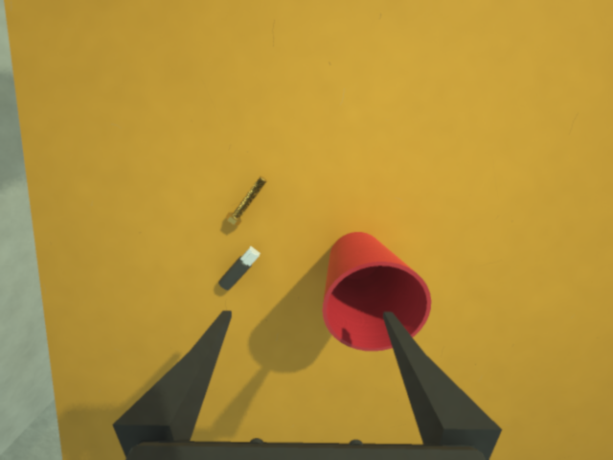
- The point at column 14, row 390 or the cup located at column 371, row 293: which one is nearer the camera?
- Comparing the point at column 14, row 390 and the cup located at column 371, row 293, the smaller distance from the camera belongs to the cup located at column 371, row 293.
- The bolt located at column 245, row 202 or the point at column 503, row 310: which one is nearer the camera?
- Comparing the bolt located at column 245, row 202 and the point at column 503, row 310, the smaller distance from the camera belongs to the bolt located at column 245, row 202.
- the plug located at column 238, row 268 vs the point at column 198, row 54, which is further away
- Of the plug located at column 238, row 268 and the point at column 198, row 54, the one farther from the camera is the plug located at column 238, row 268.
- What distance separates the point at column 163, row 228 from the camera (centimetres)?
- Along the camera's viewing axis, the point at column 163, row 228 is 25.3 centimetres out.
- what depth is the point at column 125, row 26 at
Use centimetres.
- The camera sees the point at column 125, row 26 at a depth of 19.6 centimetres.
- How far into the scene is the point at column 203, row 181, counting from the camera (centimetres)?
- The camera sees the point at column 203, row 181 at a depth of 23.7 centimetres.
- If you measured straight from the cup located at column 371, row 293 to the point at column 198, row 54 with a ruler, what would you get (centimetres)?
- The estimated distance from the point at column 198, row 54 to the cup located at column 371, row 293 is 24.8 centimetres.
